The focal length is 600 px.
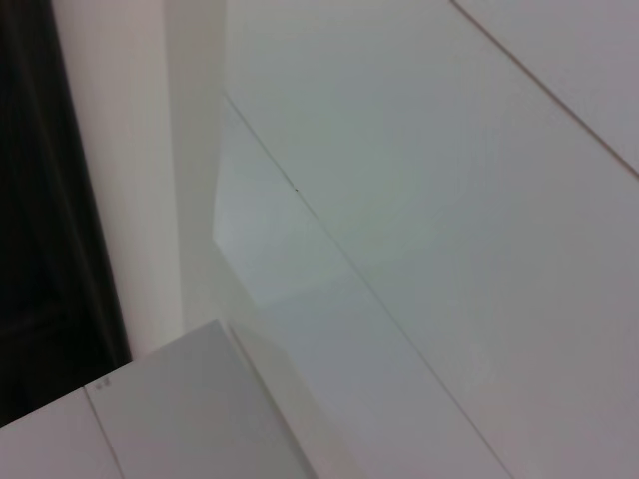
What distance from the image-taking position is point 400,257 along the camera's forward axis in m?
0.553

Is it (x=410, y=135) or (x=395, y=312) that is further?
(x=395, y=312)

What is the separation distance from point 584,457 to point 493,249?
170 mm

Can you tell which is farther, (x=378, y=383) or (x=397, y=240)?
(x=378, y=383)

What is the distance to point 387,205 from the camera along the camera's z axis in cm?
53.6

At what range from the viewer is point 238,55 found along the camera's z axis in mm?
663

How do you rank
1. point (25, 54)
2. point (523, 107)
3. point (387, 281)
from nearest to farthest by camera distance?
point (523, 107), point (387, 281), point (25, 54)

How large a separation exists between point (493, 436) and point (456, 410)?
45mm

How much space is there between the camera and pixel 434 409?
0.610 metres

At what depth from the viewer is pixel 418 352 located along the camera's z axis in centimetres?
59.2

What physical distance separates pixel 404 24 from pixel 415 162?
0.104 metres

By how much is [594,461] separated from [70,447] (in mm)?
956

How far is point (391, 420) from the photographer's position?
70.2cm

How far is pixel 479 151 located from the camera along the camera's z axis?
0.419 m

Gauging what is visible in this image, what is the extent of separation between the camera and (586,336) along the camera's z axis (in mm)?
407

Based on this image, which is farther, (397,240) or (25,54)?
(25,54)

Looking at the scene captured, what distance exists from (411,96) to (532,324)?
191 mm

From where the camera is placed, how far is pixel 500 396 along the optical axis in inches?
20.10

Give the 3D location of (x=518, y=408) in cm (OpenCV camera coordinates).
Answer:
(15.7, 13.7, 49.7)

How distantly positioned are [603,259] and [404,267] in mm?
206

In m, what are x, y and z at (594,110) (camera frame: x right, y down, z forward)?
(0.148, -0.073, 0.338)

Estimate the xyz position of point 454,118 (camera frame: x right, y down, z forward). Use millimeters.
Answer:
(90, -87, 426)

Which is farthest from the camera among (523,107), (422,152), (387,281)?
(387,281)
